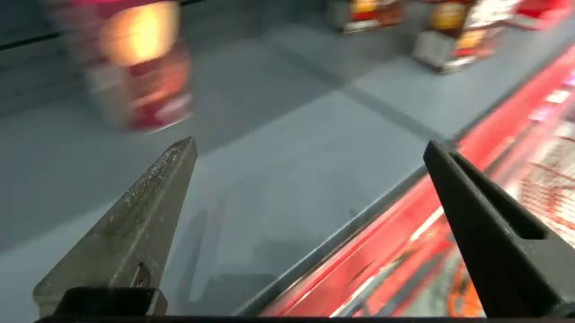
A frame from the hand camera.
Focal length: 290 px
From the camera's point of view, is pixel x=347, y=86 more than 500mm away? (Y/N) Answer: N
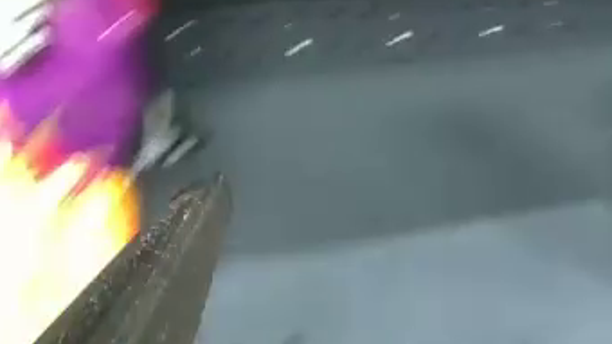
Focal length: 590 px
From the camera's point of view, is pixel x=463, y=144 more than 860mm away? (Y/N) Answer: N
